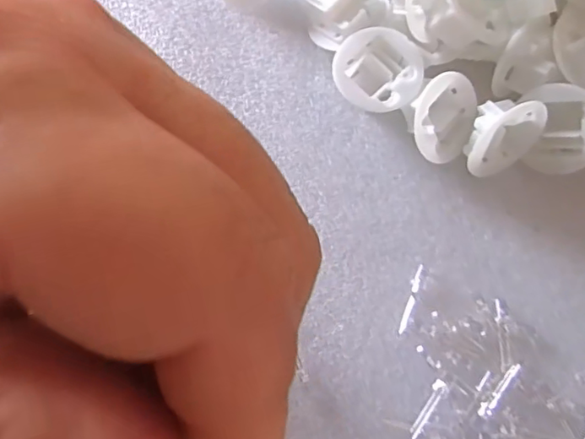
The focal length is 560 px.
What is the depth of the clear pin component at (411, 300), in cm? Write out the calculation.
Edges: (421, 264), (402, 334)
Physical size ≈ 2.5 cm
Size in pixels = √((421 - 402)² + (334 - 264)²) = 73 px
Depth = focal length × physical size / size in pixels = 560 × 2.5 / 73 = 19.2 cm
